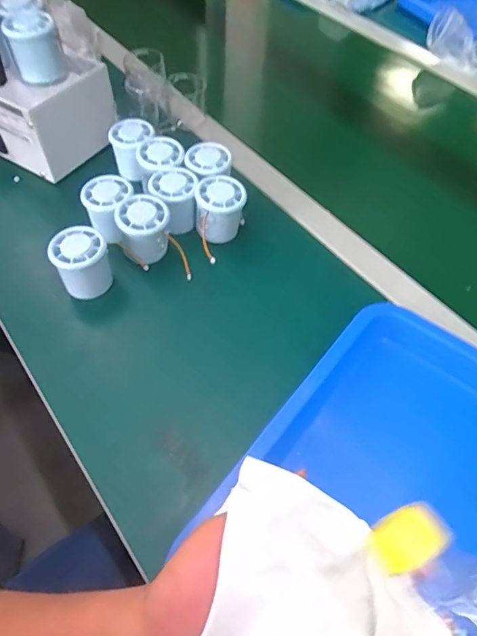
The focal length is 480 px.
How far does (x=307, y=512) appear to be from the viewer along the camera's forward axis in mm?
289

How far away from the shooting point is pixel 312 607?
282 millimetres

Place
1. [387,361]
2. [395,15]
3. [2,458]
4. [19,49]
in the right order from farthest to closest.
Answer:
[2,458]
[395,15]
[19,49]
[387,361]

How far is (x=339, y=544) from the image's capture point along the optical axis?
0.289 m

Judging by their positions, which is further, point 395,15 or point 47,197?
point 395,15

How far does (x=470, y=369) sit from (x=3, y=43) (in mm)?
660

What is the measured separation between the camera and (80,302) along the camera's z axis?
517 millimetres

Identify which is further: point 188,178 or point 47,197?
point 47,197

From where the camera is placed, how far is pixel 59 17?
772 millimetres

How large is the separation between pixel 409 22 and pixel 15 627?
114.7 cm

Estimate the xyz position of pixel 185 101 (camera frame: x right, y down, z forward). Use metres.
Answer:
(-0.079, -0.320, 0.706)

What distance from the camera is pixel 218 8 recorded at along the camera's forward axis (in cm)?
126.9

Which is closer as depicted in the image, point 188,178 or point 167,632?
point 167,632

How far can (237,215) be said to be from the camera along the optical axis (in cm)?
55.2

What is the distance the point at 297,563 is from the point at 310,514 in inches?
1.13

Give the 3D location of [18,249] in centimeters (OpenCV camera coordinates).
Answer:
(-26.9, -8.3, 58.5)

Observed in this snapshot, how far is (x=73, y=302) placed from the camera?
1.701 feet

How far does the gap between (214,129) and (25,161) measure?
0.274 metres

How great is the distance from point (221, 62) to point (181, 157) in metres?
0.978

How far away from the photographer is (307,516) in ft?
0.948

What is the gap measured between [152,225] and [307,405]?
0.816 ft

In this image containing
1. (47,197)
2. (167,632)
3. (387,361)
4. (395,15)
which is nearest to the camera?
(167,632)

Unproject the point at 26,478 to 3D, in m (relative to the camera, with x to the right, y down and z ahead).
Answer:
(-0.523, 0.396, 1.179)
